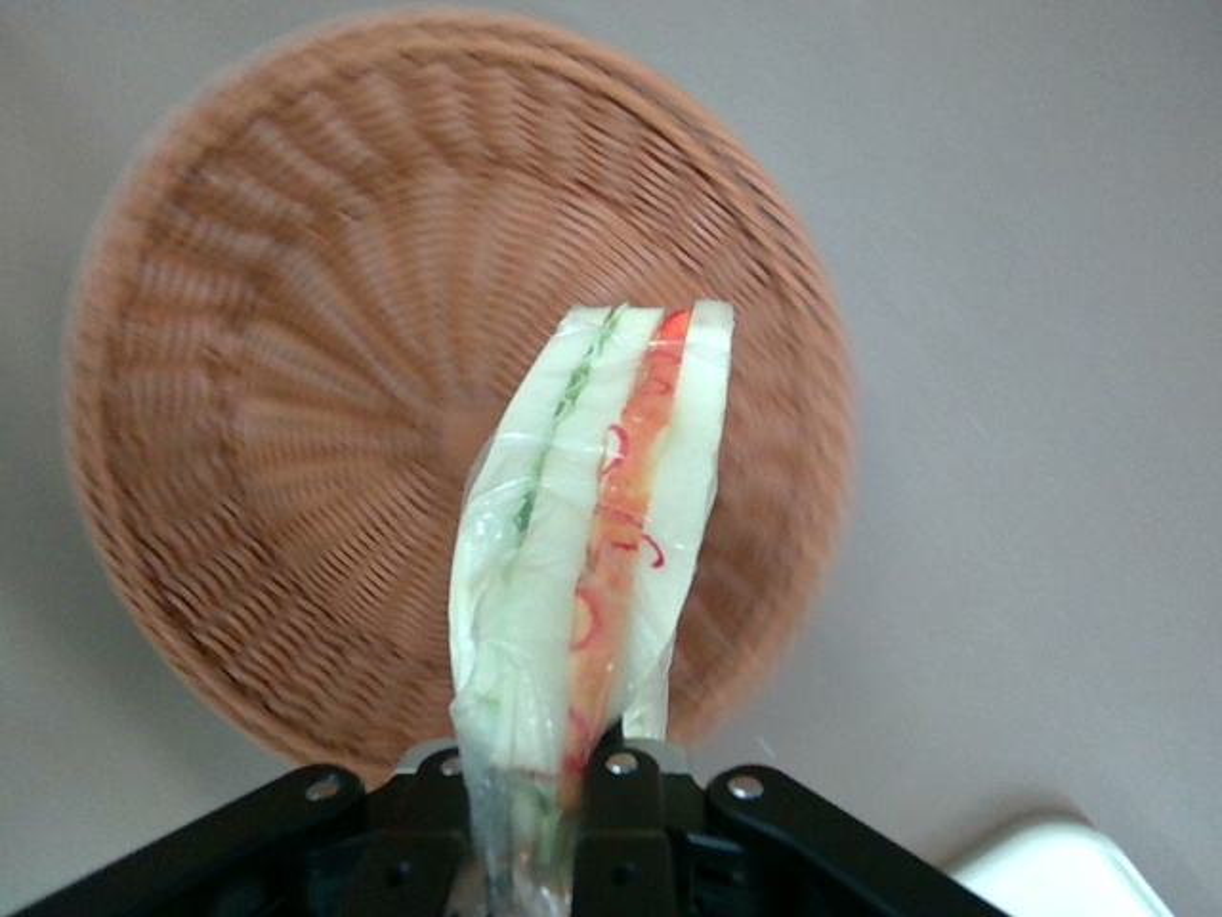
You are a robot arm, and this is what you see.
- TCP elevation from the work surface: 16.8 cm.
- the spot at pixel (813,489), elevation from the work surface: 5.3 cm.
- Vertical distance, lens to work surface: 31.8 cm.
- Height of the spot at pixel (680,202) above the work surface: 3.3 cm.
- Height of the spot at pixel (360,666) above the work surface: 2.5 cm.
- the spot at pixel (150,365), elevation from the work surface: 3.7 cm.
